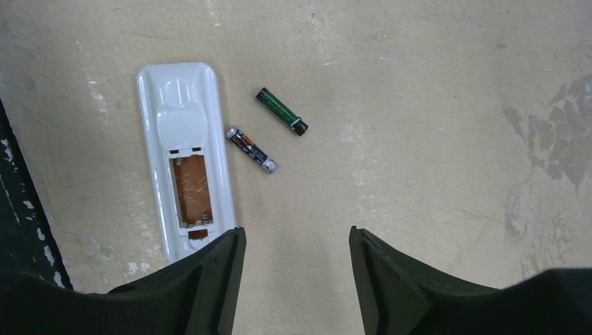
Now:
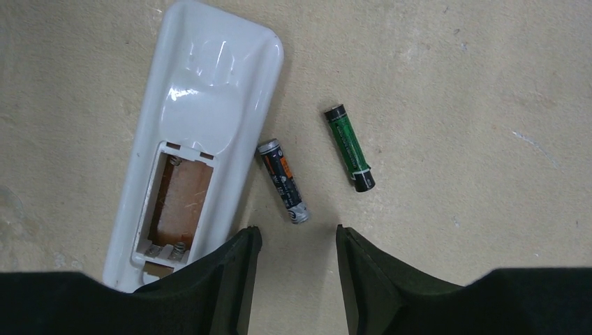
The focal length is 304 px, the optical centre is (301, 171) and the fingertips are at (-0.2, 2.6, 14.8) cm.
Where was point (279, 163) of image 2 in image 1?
[243, 139]
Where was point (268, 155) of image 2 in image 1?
[233, 137]
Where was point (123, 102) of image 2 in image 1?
[132, 145]
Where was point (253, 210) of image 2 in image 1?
[241, 178]
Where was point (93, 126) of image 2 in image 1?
[120, 168]
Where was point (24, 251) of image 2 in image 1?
[108, 270]
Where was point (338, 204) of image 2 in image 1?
[293, 150]
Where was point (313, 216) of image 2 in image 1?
[281, 165]
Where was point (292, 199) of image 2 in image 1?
[261, 157]
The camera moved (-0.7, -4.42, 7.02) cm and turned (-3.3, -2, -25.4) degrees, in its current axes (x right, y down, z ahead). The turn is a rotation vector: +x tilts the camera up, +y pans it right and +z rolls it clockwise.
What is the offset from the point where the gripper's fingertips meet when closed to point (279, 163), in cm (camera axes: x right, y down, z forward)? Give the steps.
Same point in image 1: (243, 139)
Lens distortion: small
Corrected for the turn = (243, 139) rotated by (3.3, 2, 25.4) degrees = (276, 102)
Shift in y = 102 − 163 = -61 px
Pixels from centre = 102 − 171 = -69 px
Depth = (focal length × move down − pixels from centre × move ahead) / shift = (304 × (-4.42) − (-69) × 7.02) / (-61) = (-1343.68 − (-484.38)) / (-61) = -859.3 / (-61) = 14.1 cm
Right of the camera = (x − centre x) × depth / focal length = (279 − 301) × 14.1 / 304 = -1.0 cm
Down from the camera = (y − centre y) × depth / focal length = (163 − 171) × 14.1 / 304 = -0.4 cm
From the fingertips = (right, down, depth) − fingertips = (-1.0, -0.4, 14.1) − (-0.2, 2.6, 14.8) = (-0.8, -3.0, -0.7) cm
Would closing now pinch that exact spot? no
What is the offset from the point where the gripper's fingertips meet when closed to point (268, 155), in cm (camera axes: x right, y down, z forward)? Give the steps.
Same point in image 1: (233, 137)
Lens distortion: small
Corrected for the turn = (233, 137) rotated by (3.3, 2, 25.4) degrees = (268, 96)
Shift in y = 96 − 155 = -59 px
Pixels from centre = 96 − 171 = -75 px
Depth = (focal length × move down − pixels from centre × move ahead) / shift = (304 × (-4.42) − (-75) × 7.02) / (-59) = (-1343.68 − (-526.5)) / (-59) = -817.18 / (-59) = 13.9 cm
Right of the camera = (x − centre x) × depth / focal length = (268 − 301) × 13.9 / 304 = -1.5 cm
Down from the camera = (y − centre y) × depth / focal length = (155 − 171) × 13.9 / 304 = -0.7 cm
From the fingertips = (right, down, depth) − fingertips = (-1.5, -0.7, 13.9) − (-0.2, 2.6, 14.8) = (-1.3, -3.3, -0.9) cm
Would closing now pinch that exact spot? no
